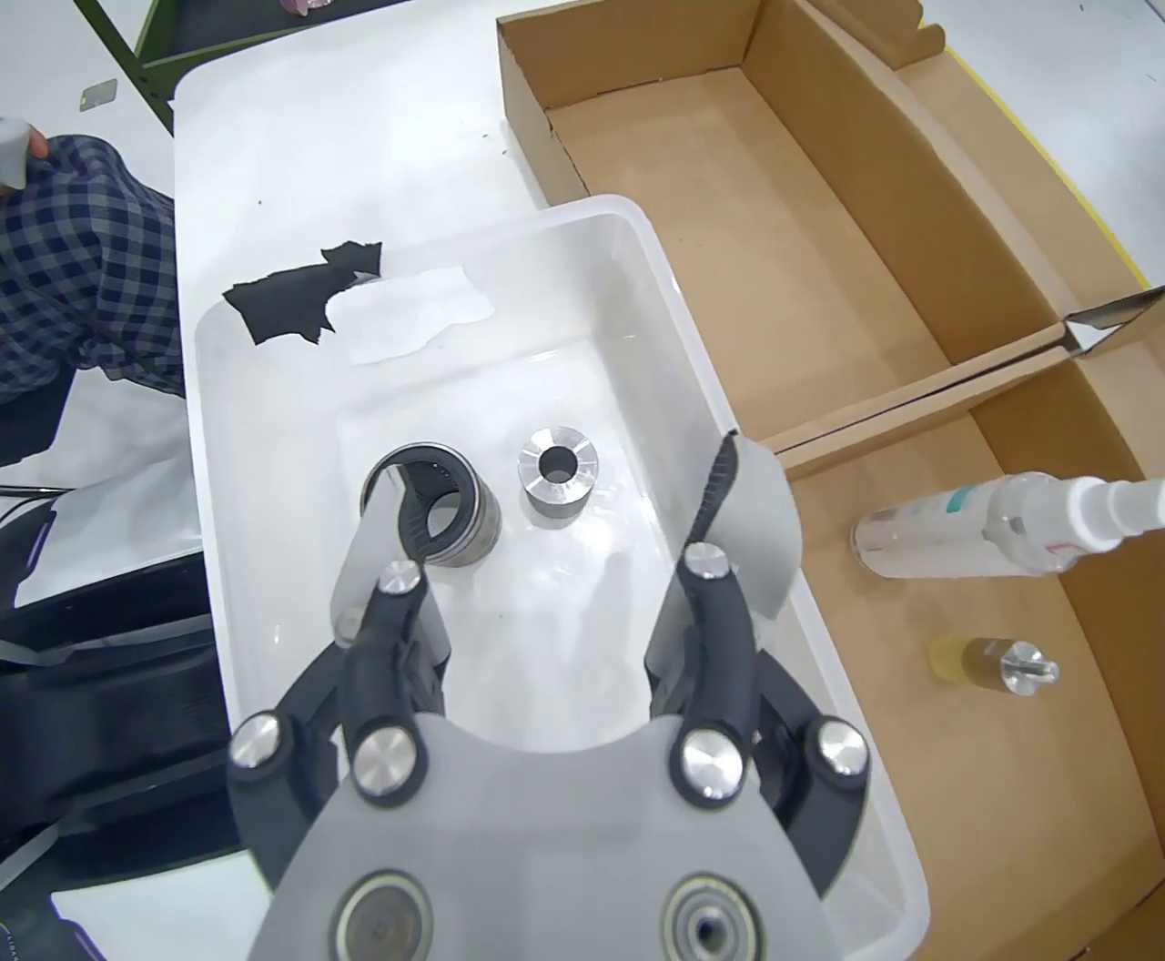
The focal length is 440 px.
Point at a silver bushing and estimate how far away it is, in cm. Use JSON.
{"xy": [556, 490], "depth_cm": 20.2}
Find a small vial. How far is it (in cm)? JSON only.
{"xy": [993, 664], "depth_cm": 18.5}
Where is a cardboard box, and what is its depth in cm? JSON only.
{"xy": [955, 747], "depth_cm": 20.8}
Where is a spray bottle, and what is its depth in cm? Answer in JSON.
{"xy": [983, 529], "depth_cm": 15.8}
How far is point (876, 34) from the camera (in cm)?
33.9
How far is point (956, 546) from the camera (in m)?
0.170
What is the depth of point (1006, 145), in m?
0.345
